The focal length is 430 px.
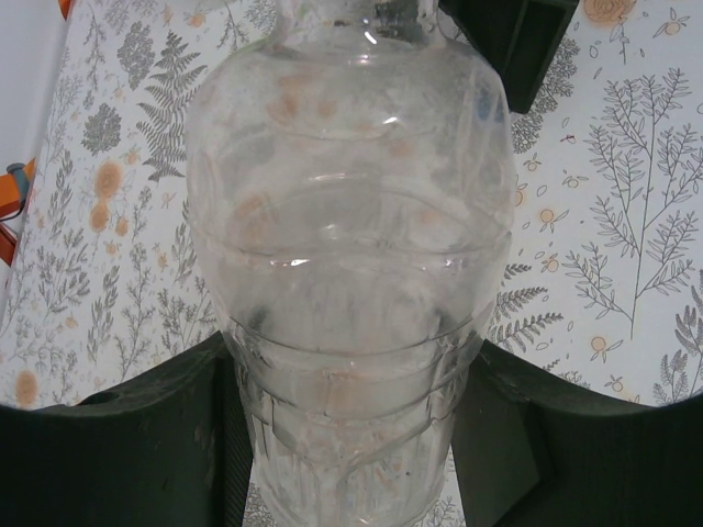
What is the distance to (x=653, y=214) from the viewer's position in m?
0.266

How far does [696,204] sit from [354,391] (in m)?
0.266

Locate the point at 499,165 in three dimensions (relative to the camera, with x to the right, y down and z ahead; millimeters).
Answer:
(106, -69, 298)

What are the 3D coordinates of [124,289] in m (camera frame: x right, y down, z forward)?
(-0.231, 0.026, 0.444)

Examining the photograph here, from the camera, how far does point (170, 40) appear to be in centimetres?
44.2

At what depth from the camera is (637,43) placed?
27.5cm

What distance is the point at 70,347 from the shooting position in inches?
18.59

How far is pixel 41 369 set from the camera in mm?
490

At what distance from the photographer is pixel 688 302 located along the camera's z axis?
256mm

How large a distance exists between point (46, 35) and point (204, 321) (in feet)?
1.424

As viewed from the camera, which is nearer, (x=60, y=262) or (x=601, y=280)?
(x=601, y=280)

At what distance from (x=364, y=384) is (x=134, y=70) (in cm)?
48.6

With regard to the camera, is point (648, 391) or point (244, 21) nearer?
point (648, 391)

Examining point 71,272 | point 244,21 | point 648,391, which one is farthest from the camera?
point 71,272

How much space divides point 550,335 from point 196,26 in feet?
1.412

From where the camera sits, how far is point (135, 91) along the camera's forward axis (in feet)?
1.501

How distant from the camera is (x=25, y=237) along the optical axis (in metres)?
0.519
